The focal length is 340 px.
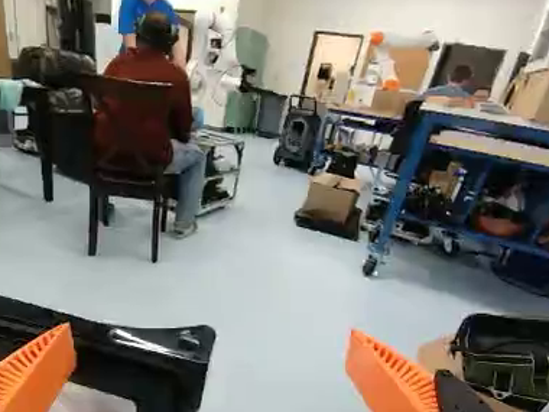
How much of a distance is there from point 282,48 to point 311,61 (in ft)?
2.034

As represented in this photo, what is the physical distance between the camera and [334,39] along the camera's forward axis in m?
7.173

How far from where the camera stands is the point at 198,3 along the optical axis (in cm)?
640.3

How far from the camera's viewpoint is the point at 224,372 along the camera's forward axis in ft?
3.913

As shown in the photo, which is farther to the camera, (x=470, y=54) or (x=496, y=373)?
(x=470, y=54)

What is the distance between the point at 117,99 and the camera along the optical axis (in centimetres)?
155.3

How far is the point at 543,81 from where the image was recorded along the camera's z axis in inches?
74.33

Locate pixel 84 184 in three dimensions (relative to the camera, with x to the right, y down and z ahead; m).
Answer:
(-1.623, -0.194, 2.791)

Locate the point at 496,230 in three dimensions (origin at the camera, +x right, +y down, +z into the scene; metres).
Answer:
(1.250, 0.161, 2.211)

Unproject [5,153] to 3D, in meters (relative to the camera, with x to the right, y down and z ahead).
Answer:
(-2.678, -0.541, 3.149)

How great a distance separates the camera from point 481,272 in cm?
275.7

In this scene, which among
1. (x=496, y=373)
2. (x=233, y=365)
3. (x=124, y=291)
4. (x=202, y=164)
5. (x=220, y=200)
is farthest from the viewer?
(x=220, y=200)

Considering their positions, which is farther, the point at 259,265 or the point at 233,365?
the point at 259,265

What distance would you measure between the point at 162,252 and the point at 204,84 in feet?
4.340

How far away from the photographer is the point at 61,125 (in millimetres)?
2626

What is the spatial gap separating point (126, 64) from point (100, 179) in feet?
1.965

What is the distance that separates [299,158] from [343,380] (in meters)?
3.958

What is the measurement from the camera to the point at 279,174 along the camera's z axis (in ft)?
15.080

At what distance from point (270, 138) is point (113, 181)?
5790 mm

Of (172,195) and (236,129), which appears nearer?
(172,195)

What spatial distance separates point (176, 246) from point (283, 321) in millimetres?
866

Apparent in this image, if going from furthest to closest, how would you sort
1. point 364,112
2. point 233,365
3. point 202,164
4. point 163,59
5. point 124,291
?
point 364,112 → point 202,164 → point 163,59 → point 124,291 → point 233,365

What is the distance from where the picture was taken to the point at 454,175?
3774mm
